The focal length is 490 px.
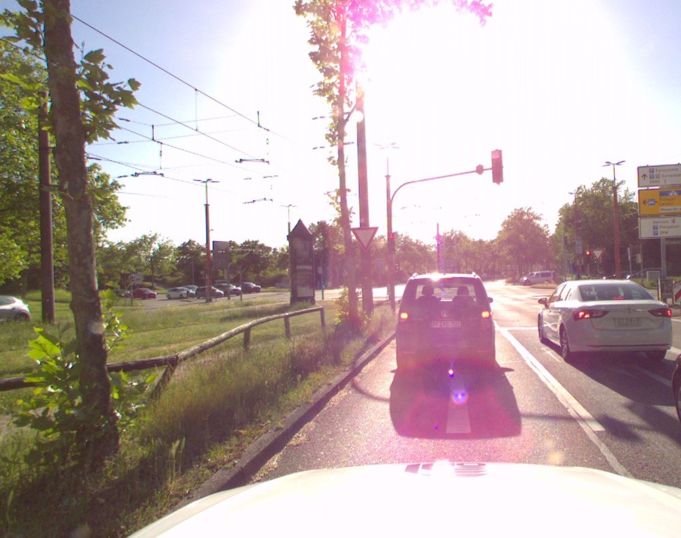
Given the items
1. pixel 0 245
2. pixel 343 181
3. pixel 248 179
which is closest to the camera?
pixel 343 181

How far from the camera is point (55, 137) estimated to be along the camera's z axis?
4.25 meters

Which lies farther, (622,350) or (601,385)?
(622,350)

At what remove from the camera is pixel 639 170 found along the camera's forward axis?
20.0 m

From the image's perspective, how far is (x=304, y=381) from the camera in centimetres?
679

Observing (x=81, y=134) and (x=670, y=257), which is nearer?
(x=81, y=134)

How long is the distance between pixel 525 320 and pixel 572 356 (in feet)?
27.6

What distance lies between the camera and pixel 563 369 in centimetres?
748

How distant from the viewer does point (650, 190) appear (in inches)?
781

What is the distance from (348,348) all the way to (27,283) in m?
63.2

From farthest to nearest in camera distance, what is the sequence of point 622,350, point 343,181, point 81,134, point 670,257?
point 670,257 → point 343,181 → point 622,350 → point 81,134

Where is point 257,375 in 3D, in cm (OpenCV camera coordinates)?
(-103, 142, 697)

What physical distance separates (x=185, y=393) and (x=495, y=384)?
4.00m

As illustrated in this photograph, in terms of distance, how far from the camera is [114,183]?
107ft

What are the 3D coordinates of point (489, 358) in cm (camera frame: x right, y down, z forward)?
(260, 153, 816)

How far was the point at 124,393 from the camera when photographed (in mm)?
4241

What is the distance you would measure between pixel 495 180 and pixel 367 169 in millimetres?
4674

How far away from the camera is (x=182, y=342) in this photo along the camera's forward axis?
13.0 m

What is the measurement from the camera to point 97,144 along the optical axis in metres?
4.39

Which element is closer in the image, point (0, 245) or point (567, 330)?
point (567, 330)

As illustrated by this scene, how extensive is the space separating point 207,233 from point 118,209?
20.9 meters

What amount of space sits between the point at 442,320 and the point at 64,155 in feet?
18.4

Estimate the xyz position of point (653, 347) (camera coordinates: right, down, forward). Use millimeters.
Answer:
(5103, 1267, 7201)
